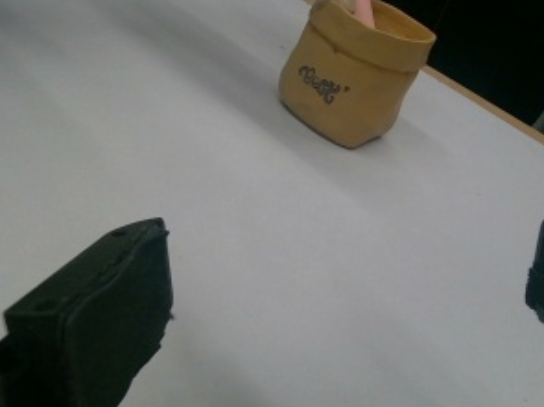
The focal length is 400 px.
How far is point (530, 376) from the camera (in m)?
0.171
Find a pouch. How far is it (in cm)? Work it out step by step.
Pixel: (354, 74)
Endpoints: (299, 38), (404, 93)
Span in the image = sqrt((404 - 299)**2 + (93 - 38)**2) = 119 px
True span ~ 7.4 cm
Distance = focal length * true span / span in the image = 400 * 7.4 / 119 = 24.9 cm
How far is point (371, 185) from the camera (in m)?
0.245
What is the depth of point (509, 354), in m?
0.177
